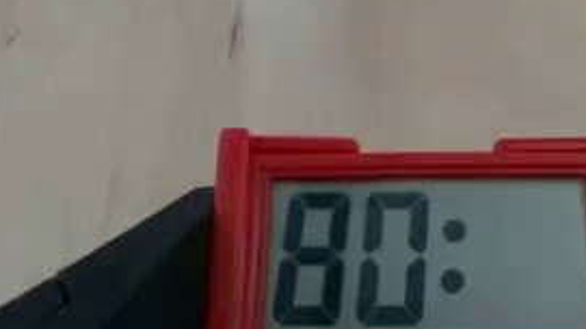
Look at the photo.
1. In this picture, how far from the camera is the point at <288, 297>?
3.9 inches from the camera.
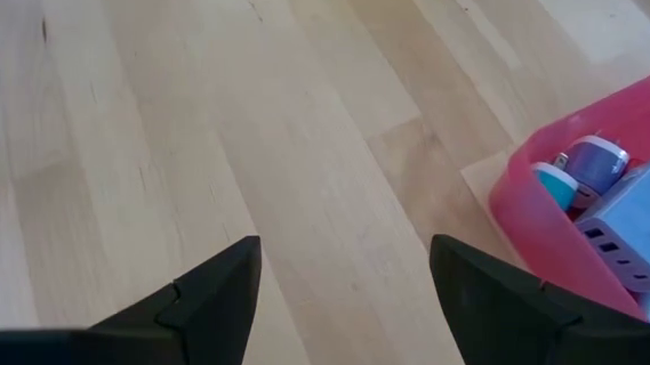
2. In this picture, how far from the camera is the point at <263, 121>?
10.6 inches from the camera.
